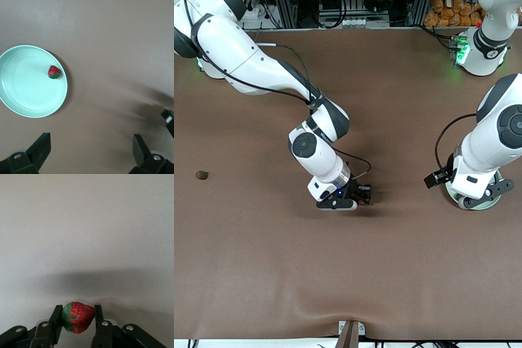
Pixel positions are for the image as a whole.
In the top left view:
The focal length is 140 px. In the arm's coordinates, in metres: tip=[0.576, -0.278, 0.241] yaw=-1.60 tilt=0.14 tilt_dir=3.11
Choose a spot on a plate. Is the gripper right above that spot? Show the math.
Plate: pixel (12, 94)
Where the gripper would land: (97, 90)
Error right in the image ≈ -0.242 m
Error up in the image ≈ -0.005 m
Image right, in the arm's axes = (cos(yaw), sin(yaw)) = (cos(-1.60), sin(-1.60)) = (-0.029, -1.000)
Image up, in the arm's axes = (-sin(yaw), cos(yaw)) = (1.000, -0.029)
Move = error right · image right + error up · image up = -0.242 · (-0.029, -1.000) + (-0.005) · (1.000, -0.029) = (0.002, 0.242) m
Target = tip + move = (0.576, -0.278) + (0.002, 0.242) = (0.578, -0.036) m
Length of the move = √(0.002² + 0.242²) = 0.242 m
Lined up (within 0.02 m)? 0.242 ≥ 0.02, so no
